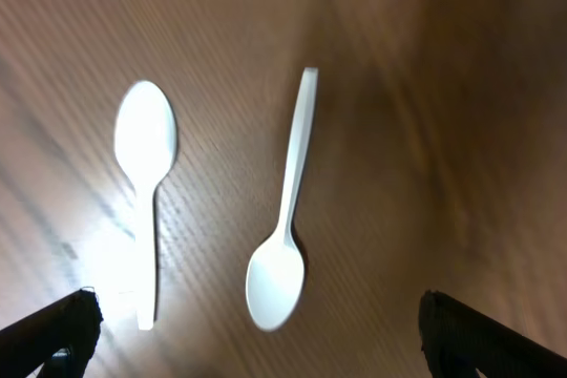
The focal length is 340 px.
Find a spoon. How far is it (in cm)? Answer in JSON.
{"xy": [275, 274], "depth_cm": 23.1}
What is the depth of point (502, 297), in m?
0.237
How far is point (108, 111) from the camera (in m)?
0.211
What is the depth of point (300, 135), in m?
0.213
